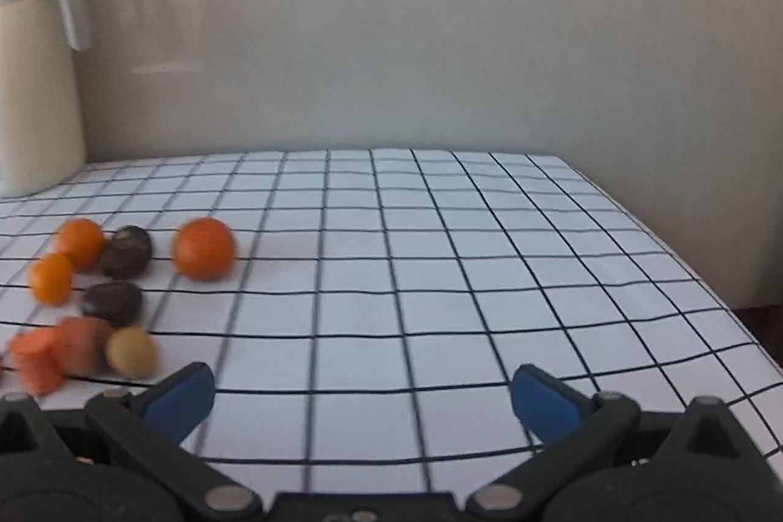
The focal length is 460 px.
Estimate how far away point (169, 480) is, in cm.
5.7
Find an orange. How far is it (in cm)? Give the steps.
Pixel: (205, 250)
Edge pixels: (204, 218), (204, 280)
Size in pixels = 280 - 218 = 62 px
Physical size: about 3.9 cm
Depth = focal length * physical size / size in pixels = 460 * 3.9 / 62 = 28.9 cm
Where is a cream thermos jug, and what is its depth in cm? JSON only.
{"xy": [31, 21], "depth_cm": 33.1}
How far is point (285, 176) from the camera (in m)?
0.438
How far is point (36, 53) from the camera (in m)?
0.350
